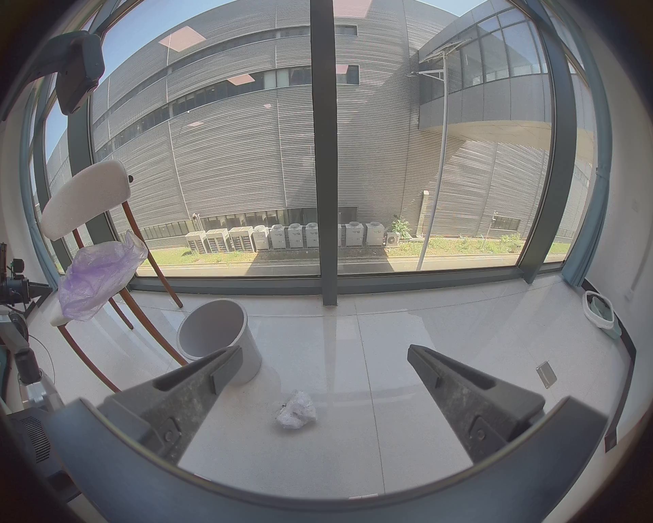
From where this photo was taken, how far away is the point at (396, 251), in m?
0.848
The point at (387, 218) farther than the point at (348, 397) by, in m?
0.294
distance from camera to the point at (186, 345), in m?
0.401
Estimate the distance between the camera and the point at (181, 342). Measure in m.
0.385
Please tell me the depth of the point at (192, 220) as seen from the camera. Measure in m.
0.759
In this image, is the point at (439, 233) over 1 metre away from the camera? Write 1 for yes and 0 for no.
0
